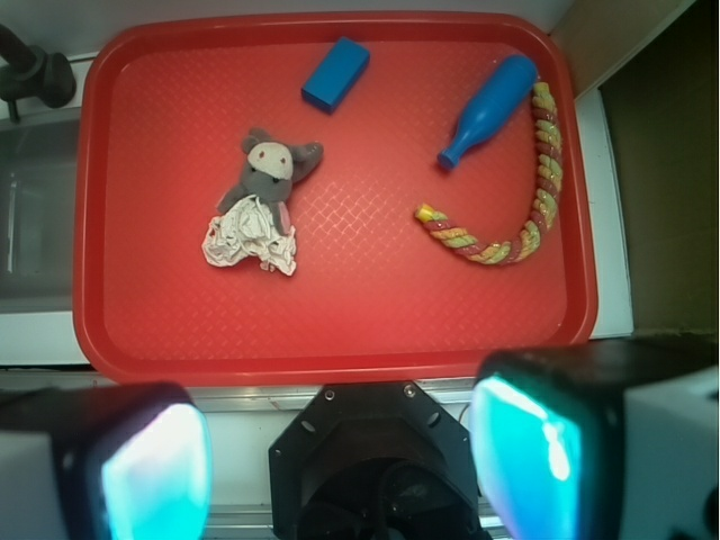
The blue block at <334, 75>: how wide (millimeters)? around 31 millimeters
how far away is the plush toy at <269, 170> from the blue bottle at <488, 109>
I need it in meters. around 0.171 meters
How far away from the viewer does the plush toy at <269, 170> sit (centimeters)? around 25.2 centimeters
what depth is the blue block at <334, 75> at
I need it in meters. around 0.293 meters
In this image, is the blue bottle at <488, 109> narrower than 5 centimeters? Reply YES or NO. YES
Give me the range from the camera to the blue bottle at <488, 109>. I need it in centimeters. around 27.4 centimeters
